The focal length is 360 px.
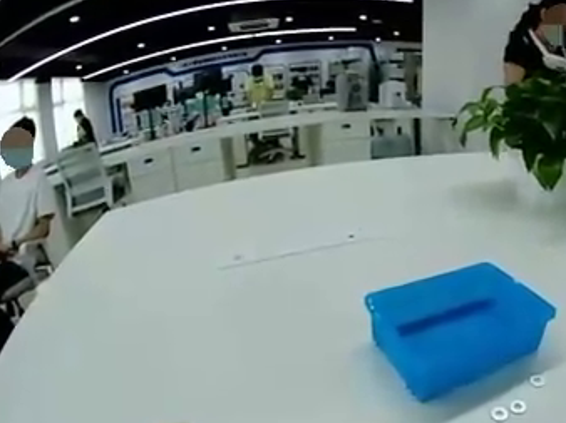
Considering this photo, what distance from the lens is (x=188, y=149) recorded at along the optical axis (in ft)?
8.233

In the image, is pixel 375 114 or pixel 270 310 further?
pixel 375 114

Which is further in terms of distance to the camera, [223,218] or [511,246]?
[223,218]

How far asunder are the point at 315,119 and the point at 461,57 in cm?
130.6

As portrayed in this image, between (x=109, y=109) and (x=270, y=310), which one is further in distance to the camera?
(x=109, y=109)

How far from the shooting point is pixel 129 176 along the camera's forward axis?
2.514m

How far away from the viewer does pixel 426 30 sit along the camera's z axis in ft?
9.227

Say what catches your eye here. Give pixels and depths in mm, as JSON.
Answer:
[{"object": "potted plant", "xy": [553, 124], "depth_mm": 484}, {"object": "blue container", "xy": [459, 323], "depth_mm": 339}]

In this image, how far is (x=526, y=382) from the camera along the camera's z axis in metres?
0.241

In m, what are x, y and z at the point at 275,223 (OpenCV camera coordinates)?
(-0.015, 0.023, 0.712)

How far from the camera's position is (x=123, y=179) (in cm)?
261.7

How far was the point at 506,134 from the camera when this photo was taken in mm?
602

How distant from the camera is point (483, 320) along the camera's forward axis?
1.094 ft

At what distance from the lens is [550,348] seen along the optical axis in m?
0.269

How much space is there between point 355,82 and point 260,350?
2947 mm

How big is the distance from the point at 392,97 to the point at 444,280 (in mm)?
2995

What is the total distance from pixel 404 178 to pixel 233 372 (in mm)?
718

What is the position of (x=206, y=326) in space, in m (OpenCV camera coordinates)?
(-0.103, 0.140, 0.429)
